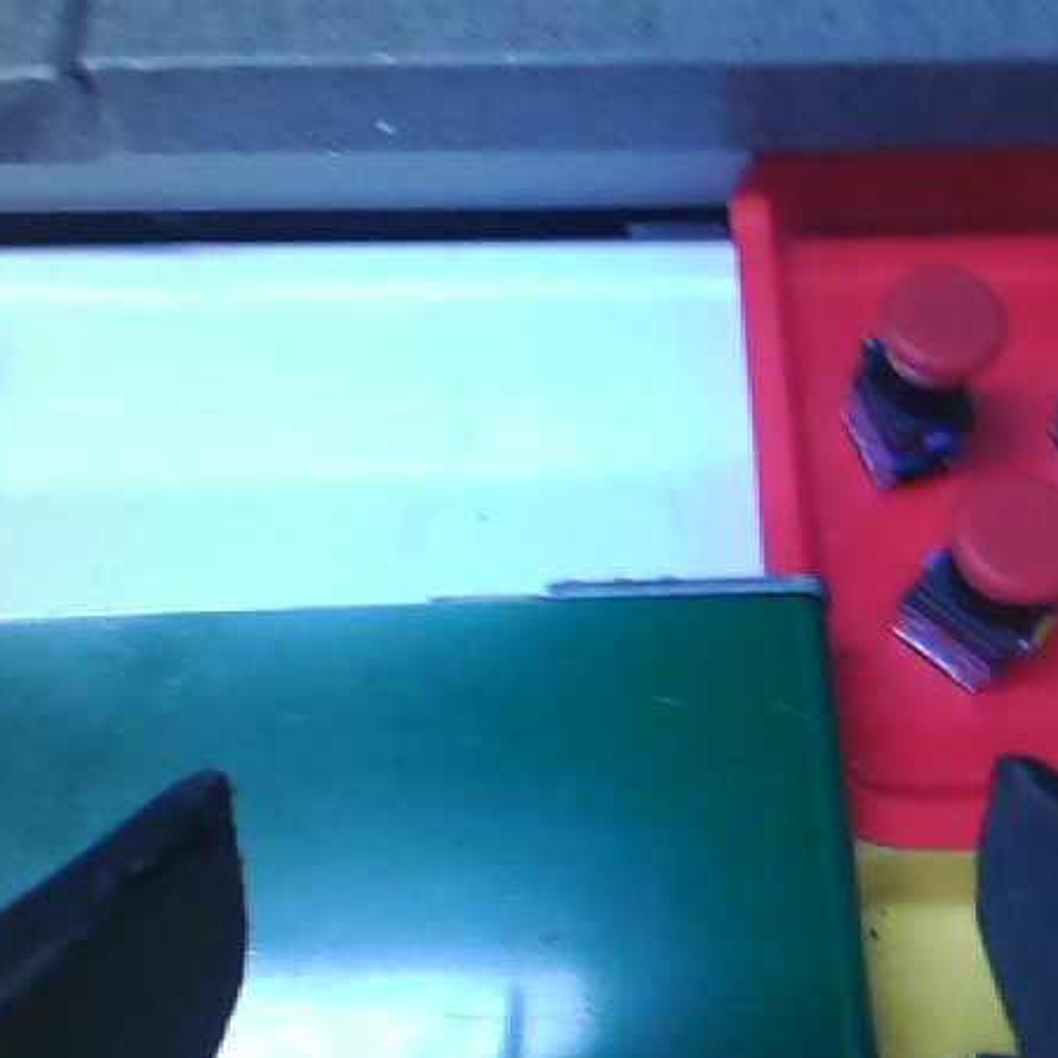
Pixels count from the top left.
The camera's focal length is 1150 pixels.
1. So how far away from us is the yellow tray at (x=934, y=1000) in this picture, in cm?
33.7 cm
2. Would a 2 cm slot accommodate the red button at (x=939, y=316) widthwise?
no
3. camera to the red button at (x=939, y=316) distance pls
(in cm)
34.5 cm
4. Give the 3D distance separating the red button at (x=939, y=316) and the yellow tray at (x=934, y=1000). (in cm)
20.0 cm
